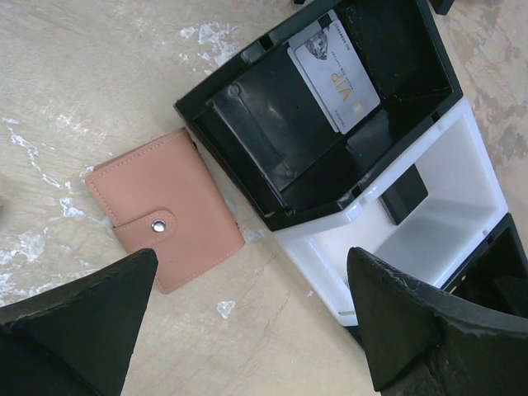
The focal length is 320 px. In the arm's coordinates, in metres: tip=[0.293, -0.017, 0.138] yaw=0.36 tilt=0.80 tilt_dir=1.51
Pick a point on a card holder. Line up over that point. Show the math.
Card holder: pixel (166, 210)
Going straight down, the gripper lands at: (202, 218)
Gap right in the picture ≈ -0.027 m
Gap up in the picture ≈ 0.007 m
Picture right, in the arm's axes = (cos(yaw), sin(yaw)) = (cos(0.36), sin(0.36)) = (0.936, 0.352)
Picture up, in the arm's axes = (-sin(yaw), cos(yaw)) = (-0.352, 0.936)
Move = gap right × picture right + gap up × picture up = -0.027 × (0.936, 0.352) + 0.007 × (-0.352, 0.936) = (-0.028, -0.003) m
Goal = tip + move = (0.293, -0.017) + (-0.028, -0.003) = (0.265, -0.020) m
Distance to move = √((-0.028)² + (-0.003)²) = 0.028 m
Lined up to begin with (within 0.02 m)? 0.028 ≥ 0.02, so no
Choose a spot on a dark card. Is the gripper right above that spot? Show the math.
Dark card: pixel (404, 194)
Going straight down, the gripper lands at: (202, 218)
Gap right in the picture ≈ 0.203 m
Gap up in the picture ≈ 0.011 m
Picture right, in the arm's axes = (cos(yaw), sin(yaw)) = (cos(0.36), sin(0.36)) = (0.936, 0.352)
Picture up, in the arm's axes = (-sin(yaw), cos(yaw)) = (-0.352, 0.936)
Move = gap right × picture right + gap up × picture up = 0.203 × (0.936, 0.352) + 0.011 × (-0.352, 0.936) = (0.186, 0.082) m
Goal = tip + move = (0.293, -0.017) + (0.186, 0.082) = (0.479, 0.065) m
Distance to move = √(0.186² + 0.082²) = 0.203 m
Lined up (within 0.02 m)? 0.203 ≥ 0.02, so no
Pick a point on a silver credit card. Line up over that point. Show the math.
Silver credit card: pixel (334, 74)
Going straight down, the gripper lands at: (202, 218)
Gap right in the picture ≈ 0.122 m
Gap up in the picture ≈ 0.121 m
Picture right, in the arm's axes = (cos(yaw), sin(yaw)) = (cos(0.36), sin(0.36)) = (0.936, 0.352)
Picture up, in the arm's axes = (-sin(yaw), cos(yaw)) = (-0.352, 0.936)
Move = gap right × picture right + gap up × picture up = 0.122 × (0.936, 0.352) + 0.121 × (-0.352, 0.936) = (0.072, 0.156) m
Goal = tip + move = (0.293, -0.017) + (0.072, 0.156) = (0.365, 0.139) m
Distance to move = √(0.072² + 0.156²) = 0.172 m
Lined up to begin with (within 0.02 m)? 0.172 ≥ 0.02, so no
